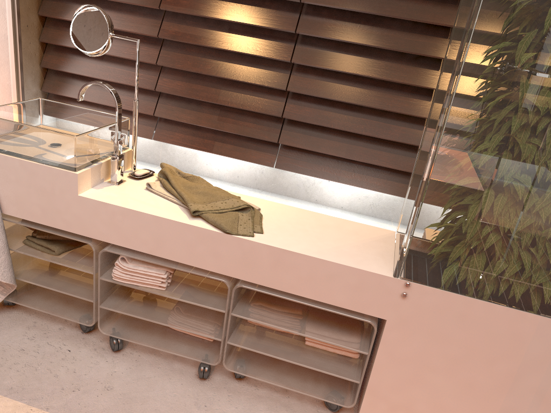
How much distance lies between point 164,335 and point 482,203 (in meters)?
1.23

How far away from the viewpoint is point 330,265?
4.82 ft

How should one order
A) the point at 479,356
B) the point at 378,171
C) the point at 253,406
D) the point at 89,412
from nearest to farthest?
1. the point at 479,356
2. the point at 89,412
3. the point at 253,406
4. the point at 378,171

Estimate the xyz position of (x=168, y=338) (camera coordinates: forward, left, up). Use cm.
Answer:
(182, 41, -50)

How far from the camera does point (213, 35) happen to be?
332cm

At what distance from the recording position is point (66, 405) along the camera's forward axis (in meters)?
1.56

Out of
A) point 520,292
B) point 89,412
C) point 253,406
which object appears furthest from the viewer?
point 253,406

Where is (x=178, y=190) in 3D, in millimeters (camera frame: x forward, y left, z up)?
(1694, 343, 58)

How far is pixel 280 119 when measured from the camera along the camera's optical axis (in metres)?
3.45

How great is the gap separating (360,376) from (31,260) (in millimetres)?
1378

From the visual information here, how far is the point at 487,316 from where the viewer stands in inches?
55.0

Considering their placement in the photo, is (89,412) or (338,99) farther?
(338,99)

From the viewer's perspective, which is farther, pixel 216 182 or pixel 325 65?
pixel 216 182

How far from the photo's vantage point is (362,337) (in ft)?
5.31

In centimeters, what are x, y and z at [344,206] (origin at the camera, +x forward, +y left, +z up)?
(366, -53, 0)

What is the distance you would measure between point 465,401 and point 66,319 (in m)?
1.45

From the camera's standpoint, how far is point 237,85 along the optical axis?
3.44m

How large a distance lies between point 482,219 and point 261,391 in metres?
1.00

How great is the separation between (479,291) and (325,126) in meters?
2.11

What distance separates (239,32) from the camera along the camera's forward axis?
329 centimetres

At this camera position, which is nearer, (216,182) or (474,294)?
(474,294)

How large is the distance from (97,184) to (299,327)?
0.88 metres

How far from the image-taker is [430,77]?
10.0ft
